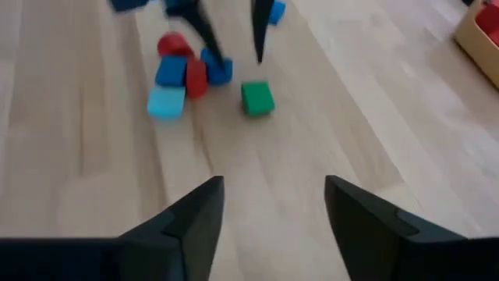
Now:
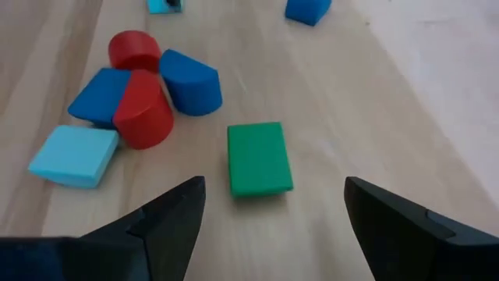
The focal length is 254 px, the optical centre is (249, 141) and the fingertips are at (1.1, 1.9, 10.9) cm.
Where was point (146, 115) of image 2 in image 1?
[200, 80]
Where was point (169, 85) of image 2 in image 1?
[206, 64]
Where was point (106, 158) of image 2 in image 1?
[183, 102]
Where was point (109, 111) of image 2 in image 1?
[178, 78]
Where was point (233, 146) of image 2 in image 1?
[246, 92]
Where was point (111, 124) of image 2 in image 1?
[181, 85]
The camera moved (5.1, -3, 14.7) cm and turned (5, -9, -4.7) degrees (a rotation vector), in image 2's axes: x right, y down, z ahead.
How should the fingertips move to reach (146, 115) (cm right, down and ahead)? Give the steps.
Match in image 1: (200, 80)
Lens distortion: small
With the camera's turn undone = (200, 80) rotated by (-5, 9, 4.7) degrees = (245, 102)
Disparity in x = 245 − 146 = 99 px
Pixels from centre = 245 − 249 = -4 px
Depth = (focal length × move right − pixels from centre × move ahead) ÷ disparity = (254 × 5.1 − (-4) × 14.7) ÷ 99 = (1295.4 − (-58.8)) ÷ 99 = 1354.2 ÷ 99 = 13.7 cm
Right of the camera = (x − centre x) × depth ÷ focal length = (146 − 249) × 13.7 ÷ 254 = -5.6 cm
Down from the camera = (y − centre y) × depth ÷ focal length = (115 − 141) × 13.7 ÷ 254 = -1.4 cm
Offset = (right, down, depth) − fingertips = (-5.6, -1.4, 13.7) − (1.1, 1.9, 10.9) = (-6.7, -3.3, 2.8) cm
Is that point where the fingertips would close? no
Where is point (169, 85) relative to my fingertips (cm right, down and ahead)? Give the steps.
Match in image 1: (206, 64)
Lens distortion: small
With the camera's turn undone = (206, 64) rotated by (-5, 9, 4.7) degrees = (252, 87)
Disparity in x = 252 − 169 = 83 px
Pixels from centre = 252 − 249 = 3 px
Depth = (focal length × move right − pixels from centre × move ahead) ÷ disparity = (254 × 5.1 − 3 × 14.7) ÷ 83 = (1295.4 − 44.1) ÷ 83 = 1251.3 ÷ 83 = 15.1 cm
Right of the camera = (x − centre x) × depth ÷ focal length = (169 − 249) × 15.1 ÷ 254 = -4.8 cm
Down from the camera = (y − centre y) × depth ÷ focal length = (85 − 141) × 15.1 ÷ 254 = -3.3 cm
Offset = (right, down, depth) − fingertips = (-4.8, -3.3, 15.1) − (1.1, 1.9, 10.9) = (-5.9, -5.2, 4.2) cm
Is that point where the fingertips would close? no
